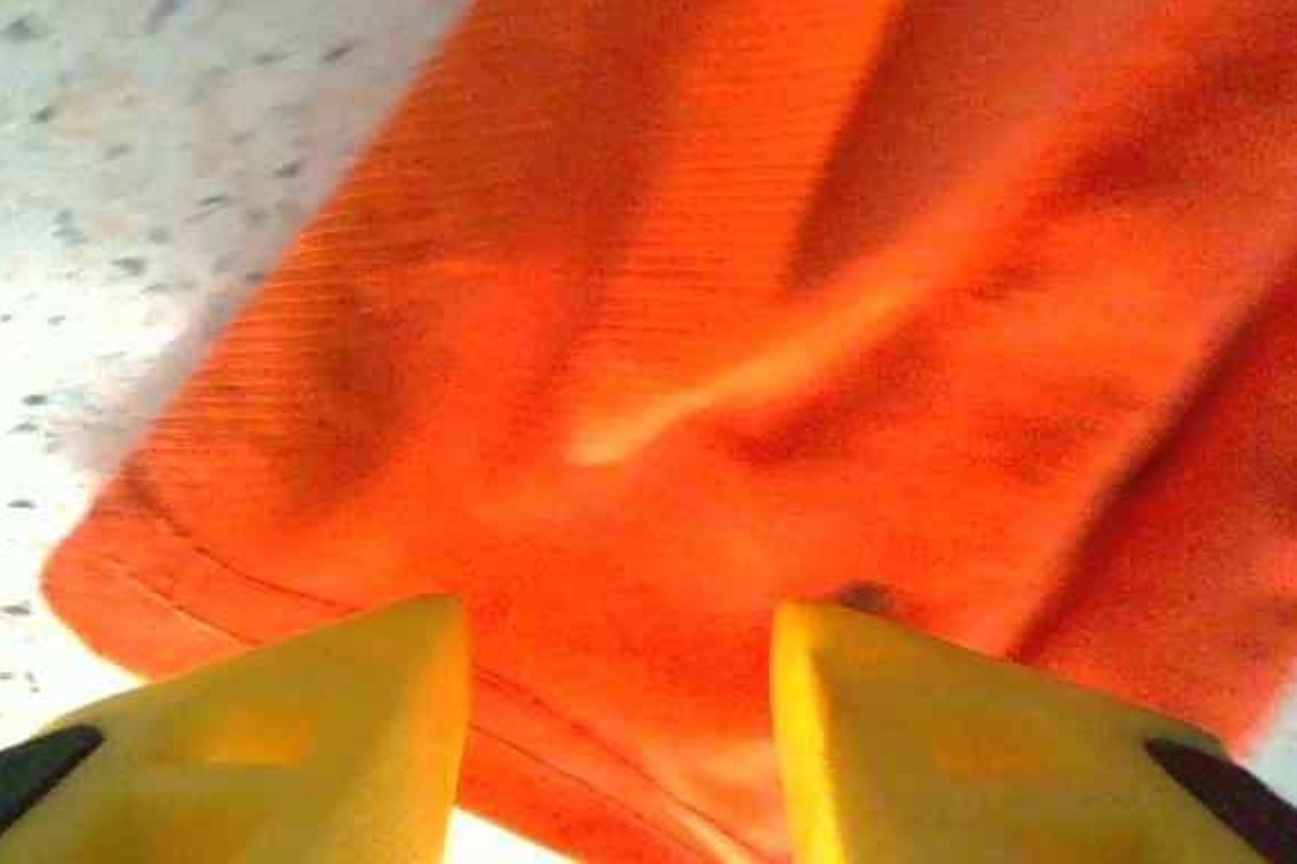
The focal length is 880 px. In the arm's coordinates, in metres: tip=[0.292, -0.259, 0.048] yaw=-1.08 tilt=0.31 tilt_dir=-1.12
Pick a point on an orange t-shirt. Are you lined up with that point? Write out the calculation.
Orange t-shirt: pixel (788, 231)
Where the gripper would land: (553, 479)
Offset right in the picture: about 0.032 m
Offset up in the picture: about 0.032 m
Picture right, in the arm's axes = (cos(yaw), sin(yaw)) = (cos(-1.08), sin(-1.08)) = (0.471, -0.882)
Picture up, in the arm's axes = (-sin(yaw), cos(yaw)) = (0.882, 0.471)
Move = offset right * picture right + offset up * picture up = 0.032 * (0.471, -0.882) + 0.032 * (0.882, 0.471) = (0.043, -0.013) m
Goal = tip + move = (0.292, -0.259) + (0.043, -0.013) = (0.335, -0.272) m
Length of the move = sqrt(0.043^2 + (-0.013)^2) = 0.045 m
Lined up (within 0.02 m)? 0.045 >= 0.02, so no
